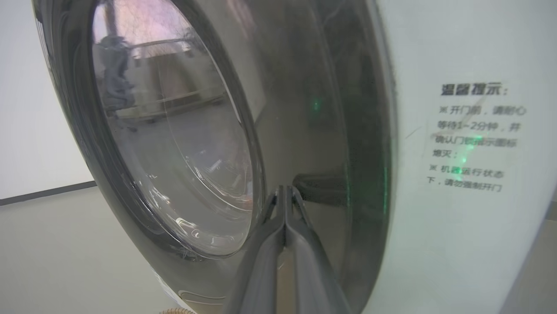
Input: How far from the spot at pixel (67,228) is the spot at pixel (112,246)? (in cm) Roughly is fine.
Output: 32 centimetres
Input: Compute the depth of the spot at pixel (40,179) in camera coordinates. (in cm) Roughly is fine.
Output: 109 centimetres
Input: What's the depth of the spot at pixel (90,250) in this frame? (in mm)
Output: 728 millimetres
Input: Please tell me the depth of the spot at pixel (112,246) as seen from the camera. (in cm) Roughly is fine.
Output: 73 centimetres
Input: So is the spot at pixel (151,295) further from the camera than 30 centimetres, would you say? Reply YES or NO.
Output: YES
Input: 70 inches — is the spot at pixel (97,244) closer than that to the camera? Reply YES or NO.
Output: YES
